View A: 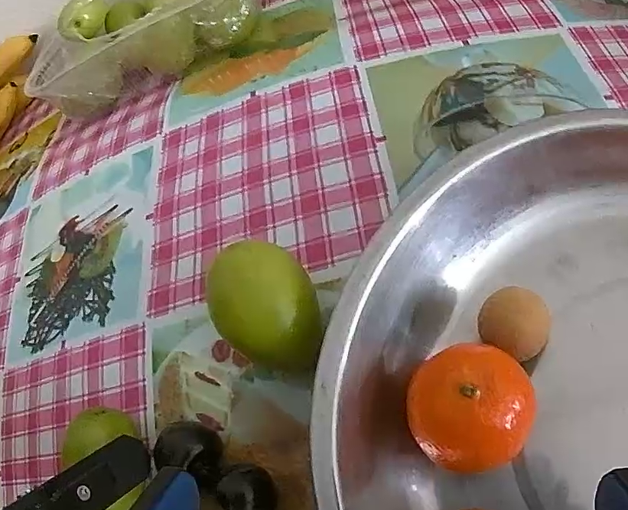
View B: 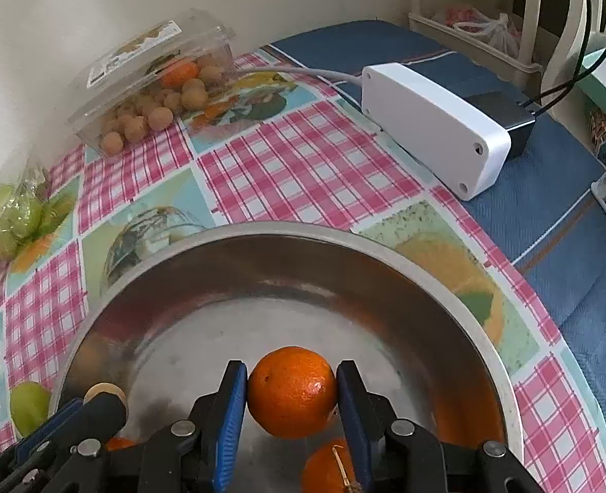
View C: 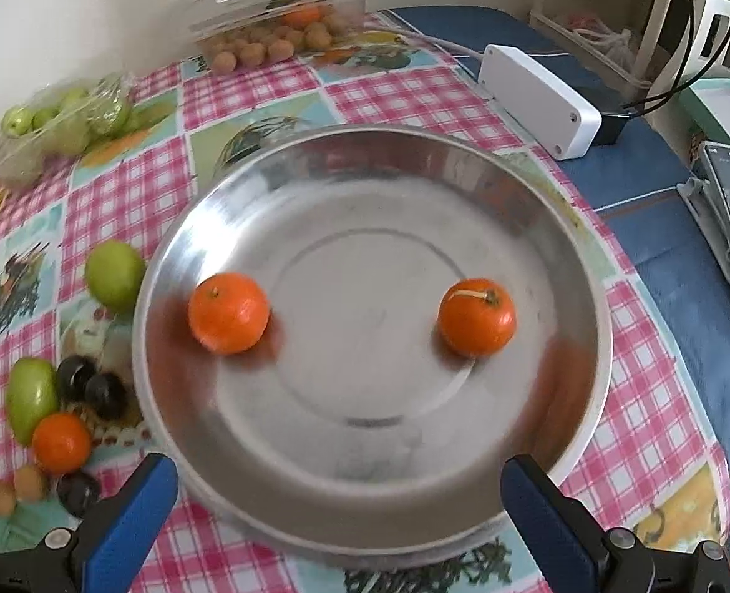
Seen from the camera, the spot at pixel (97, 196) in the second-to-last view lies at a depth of 24.4 cm.
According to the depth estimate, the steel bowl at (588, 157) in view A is 15.8 cm from the camera.
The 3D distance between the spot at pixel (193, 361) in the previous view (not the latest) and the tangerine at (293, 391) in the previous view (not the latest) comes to 7.7 cm.
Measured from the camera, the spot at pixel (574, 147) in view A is 15.8 cm away.
